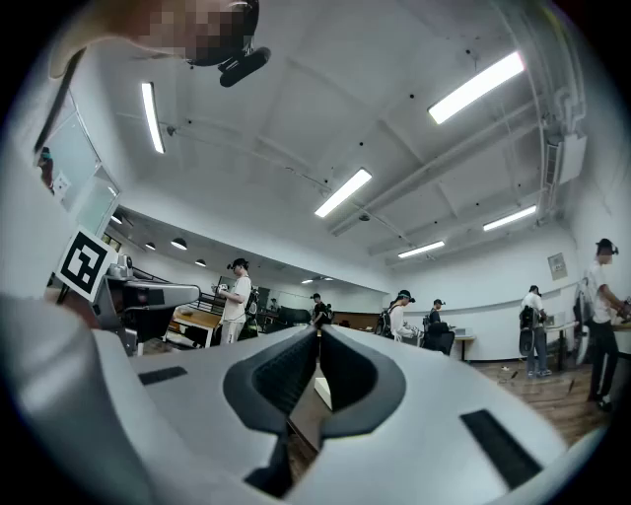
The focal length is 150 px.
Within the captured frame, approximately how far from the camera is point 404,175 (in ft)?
7.641

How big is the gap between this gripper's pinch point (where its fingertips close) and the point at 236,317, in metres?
2.133

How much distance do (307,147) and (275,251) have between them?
221.5 cm

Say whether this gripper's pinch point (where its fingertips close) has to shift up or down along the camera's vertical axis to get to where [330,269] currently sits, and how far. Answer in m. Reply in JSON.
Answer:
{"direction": "down", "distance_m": 0.378}

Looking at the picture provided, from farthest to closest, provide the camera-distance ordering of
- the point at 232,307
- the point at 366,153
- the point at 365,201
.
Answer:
the point at 365,201 → the point at 366,153 → the point at 232,307

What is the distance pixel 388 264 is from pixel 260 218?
4.537 metres

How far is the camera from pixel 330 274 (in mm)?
3877

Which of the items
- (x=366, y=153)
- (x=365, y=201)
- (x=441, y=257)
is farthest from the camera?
(x=441, y=257)

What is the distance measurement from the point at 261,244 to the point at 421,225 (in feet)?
12.790

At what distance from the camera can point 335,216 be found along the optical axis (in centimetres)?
380.1

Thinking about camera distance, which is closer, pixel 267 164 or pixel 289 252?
pixel 267 164

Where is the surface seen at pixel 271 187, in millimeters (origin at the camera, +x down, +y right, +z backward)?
(-1573, -1107, -3274)

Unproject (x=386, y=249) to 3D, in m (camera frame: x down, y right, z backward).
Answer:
(-0.144, 2.129, -4.317)

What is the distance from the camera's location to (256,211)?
3.273 metres

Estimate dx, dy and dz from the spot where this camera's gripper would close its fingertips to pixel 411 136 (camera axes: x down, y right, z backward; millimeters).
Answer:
(-1838, 1432, -1568)

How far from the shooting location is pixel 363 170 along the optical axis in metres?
1.658

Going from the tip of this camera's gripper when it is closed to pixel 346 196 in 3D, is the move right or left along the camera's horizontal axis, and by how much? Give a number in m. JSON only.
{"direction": "right", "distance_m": 0.433}

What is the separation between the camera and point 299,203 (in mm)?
3606

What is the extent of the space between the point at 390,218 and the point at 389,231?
0.545 meters

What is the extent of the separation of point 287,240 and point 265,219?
0.717 m

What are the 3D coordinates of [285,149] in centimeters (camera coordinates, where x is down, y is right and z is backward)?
(-191.4, -59.7, -235.1)

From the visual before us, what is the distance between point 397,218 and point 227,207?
3.997 meters

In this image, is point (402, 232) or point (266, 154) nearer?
point (266, 154)

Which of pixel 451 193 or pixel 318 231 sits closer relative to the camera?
pixel 451 193

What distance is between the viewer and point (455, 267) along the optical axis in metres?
3.337

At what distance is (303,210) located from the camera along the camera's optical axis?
3827mm

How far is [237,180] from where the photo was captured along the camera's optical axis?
314.6 centimetres
